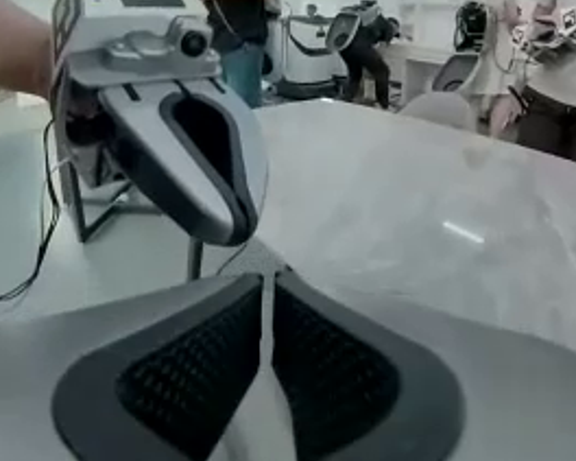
> In this image, is the surface at (7, 7) over 80 millimetres away from the camera?
yes
> How far away does the table at pixel (537, 237) sit from the point where this was shot in mm? Roughly is fine. Digits only.
439
